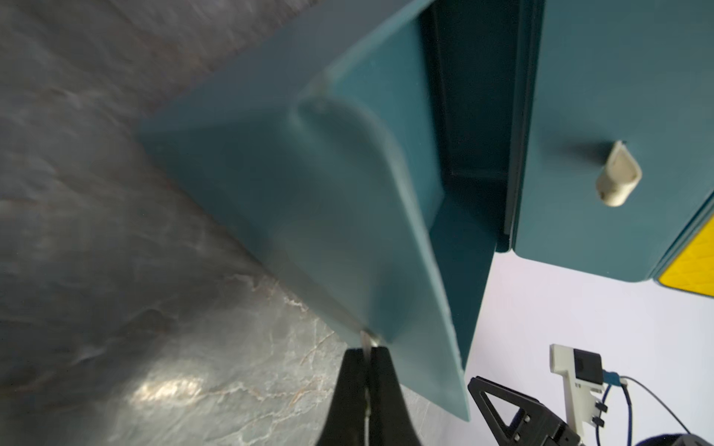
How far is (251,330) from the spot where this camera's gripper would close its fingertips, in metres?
0.046

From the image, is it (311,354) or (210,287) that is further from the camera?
(311,354)

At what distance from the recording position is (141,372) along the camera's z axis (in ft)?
0.243

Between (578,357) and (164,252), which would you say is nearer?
(164,252)

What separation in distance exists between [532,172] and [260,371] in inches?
6.52

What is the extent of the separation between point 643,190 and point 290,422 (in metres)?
0.203

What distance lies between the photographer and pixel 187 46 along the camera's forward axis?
7.2cm

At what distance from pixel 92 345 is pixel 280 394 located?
0.082 meters

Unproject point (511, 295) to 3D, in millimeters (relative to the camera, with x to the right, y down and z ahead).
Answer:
(417, 195, 687)

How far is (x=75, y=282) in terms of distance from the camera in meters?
0.061

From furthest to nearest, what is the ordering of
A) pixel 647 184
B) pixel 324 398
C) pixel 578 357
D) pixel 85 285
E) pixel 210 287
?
1. pixel 578 357
2. pixel 324 398
3. pixel 647 184
4. pixel 210 287
5. pixel 85 285

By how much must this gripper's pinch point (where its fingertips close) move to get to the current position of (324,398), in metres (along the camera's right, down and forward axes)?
(-0.022, 0.052, 0.058)

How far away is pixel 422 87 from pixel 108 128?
6.47 inches

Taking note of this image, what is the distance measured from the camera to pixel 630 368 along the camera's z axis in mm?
563

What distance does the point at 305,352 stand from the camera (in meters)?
0.134

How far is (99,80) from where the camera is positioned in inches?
2.31

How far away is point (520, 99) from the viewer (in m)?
0.118

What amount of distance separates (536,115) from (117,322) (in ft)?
0.564

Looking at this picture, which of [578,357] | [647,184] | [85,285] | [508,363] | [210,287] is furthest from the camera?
[508,363]

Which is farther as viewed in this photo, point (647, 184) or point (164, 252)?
point (647, 184)

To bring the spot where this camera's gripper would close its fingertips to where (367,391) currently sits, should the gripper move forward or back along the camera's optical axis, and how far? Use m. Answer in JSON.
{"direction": "back", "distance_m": 0.021}

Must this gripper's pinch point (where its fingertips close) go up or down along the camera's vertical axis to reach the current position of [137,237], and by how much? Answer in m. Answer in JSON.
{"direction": "up", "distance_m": 0.046}

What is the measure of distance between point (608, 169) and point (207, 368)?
17.4 cm

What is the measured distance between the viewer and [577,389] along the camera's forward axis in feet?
0.858

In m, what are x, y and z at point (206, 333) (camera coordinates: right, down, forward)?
(-0.054, 0.038, 0.088)

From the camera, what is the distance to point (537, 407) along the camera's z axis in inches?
10.06

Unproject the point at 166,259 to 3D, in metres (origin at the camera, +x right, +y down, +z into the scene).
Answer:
(-0.058, 0.011, 0.075)
